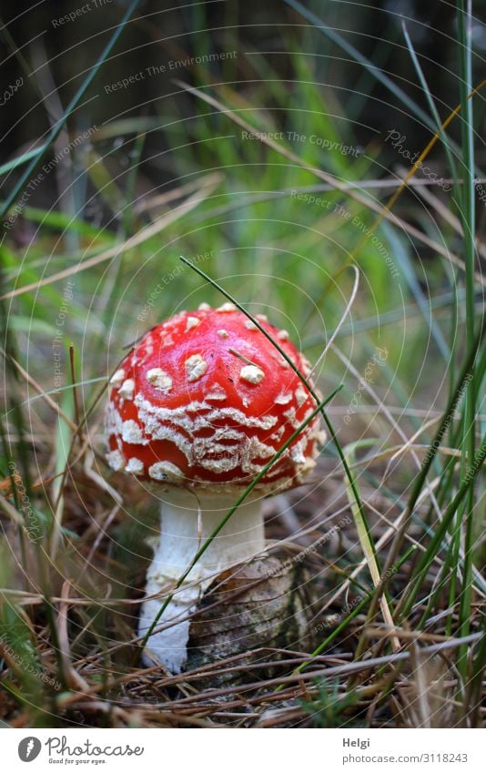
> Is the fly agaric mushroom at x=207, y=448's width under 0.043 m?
No.
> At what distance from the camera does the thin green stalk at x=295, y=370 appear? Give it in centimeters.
20.1 cm.
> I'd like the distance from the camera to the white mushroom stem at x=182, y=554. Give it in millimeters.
241 mm.
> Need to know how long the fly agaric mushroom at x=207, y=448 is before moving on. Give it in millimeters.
112 mm.
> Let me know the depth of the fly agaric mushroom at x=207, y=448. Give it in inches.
8.3 in.
